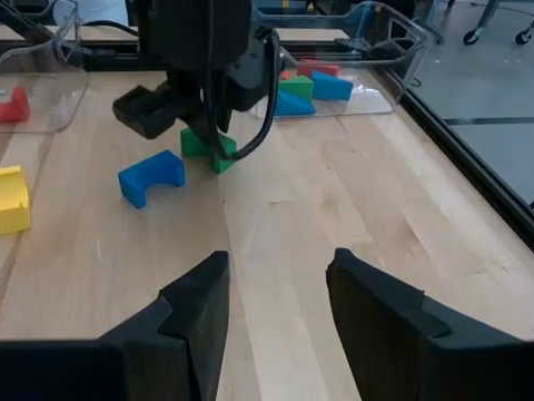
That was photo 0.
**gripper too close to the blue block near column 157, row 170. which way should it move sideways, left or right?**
right

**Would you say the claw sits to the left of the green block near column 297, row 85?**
yes

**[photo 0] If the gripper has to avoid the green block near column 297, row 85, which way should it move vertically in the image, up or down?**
down

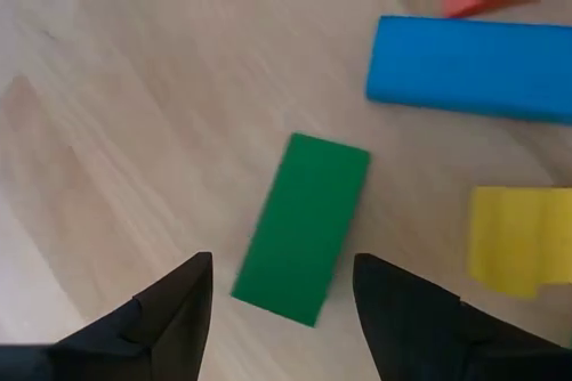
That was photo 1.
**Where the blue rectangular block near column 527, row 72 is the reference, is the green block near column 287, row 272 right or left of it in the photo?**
left

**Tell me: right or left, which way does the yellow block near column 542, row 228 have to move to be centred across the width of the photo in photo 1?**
left

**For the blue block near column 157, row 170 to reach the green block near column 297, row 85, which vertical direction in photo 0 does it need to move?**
up

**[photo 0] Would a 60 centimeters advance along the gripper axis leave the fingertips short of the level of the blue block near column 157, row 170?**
no

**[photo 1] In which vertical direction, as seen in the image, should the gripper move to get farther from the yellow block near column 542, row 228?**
down

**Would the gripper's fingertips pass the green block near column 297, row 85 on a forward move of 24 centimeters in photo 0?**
no

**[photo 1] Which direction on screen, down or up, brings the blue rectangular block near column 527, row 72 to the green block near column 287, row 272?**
down

